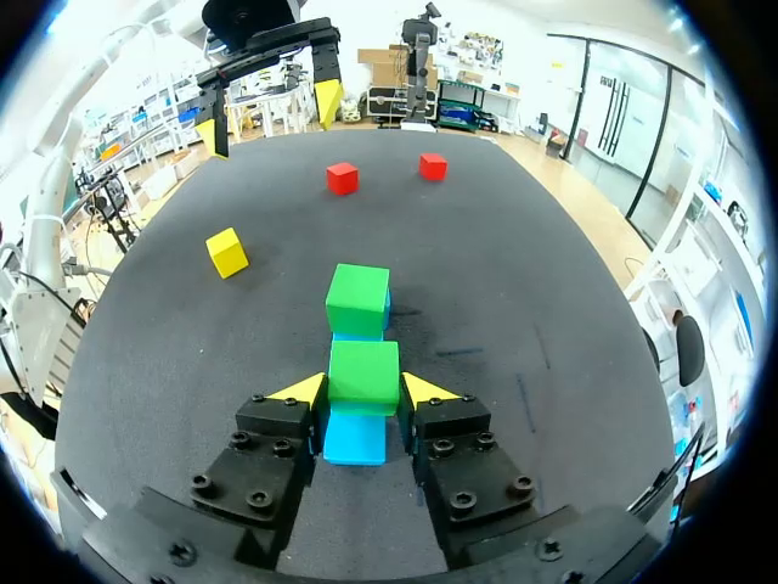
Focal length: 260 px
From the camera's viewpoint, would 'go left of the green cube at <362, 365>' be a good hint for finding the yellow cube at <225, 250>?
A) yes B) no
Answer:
A
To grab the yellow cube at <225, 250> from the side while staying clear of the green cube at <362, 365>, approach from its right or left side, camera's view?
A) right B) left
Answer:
B
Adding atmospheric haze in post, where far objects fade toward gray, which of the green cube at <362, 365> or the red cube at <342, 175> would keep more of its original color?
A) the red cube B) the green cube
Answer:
B
